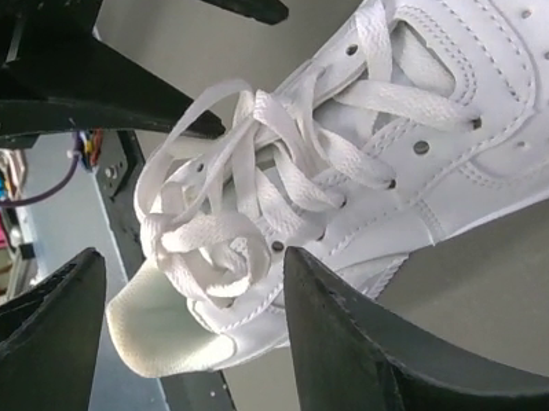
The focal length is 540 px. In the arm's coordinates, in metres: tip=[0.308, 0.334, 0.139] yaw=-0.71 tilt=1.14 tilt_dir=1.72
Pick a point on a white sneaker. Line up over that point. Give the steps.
White sneaker: at (483, 112)
Where the gripper would land: (266, 242)
Offset right in the picture: about 0.046 m
Offset up in the picture: about 0.043 m
Picture right, in the arm's axes = (cos(yaw), sin(yaw)) = (cos(-0.71), sin(-0.71)) = (0.758, -0.652)
Picture up, in the arm's axes = (-sin(yaw), cos(yaw)) = (0.652, 0.758)
Move = offset right * picture right + offset up * picture up = 0.046 * (0.758, -0.652) + 0.043 * (0.652, 0.758) = (0.063, 0.003) m
Goal = tip + move = (0.308, 0.334) + (0.063, 0.003) = (0.371, 0.337) m
Distance to move = sqrt(0.063^2 + 0.003^2) = 0.063 m
Lined up before moving (within 0.02 m)? 0.063 >= 0.02, so no
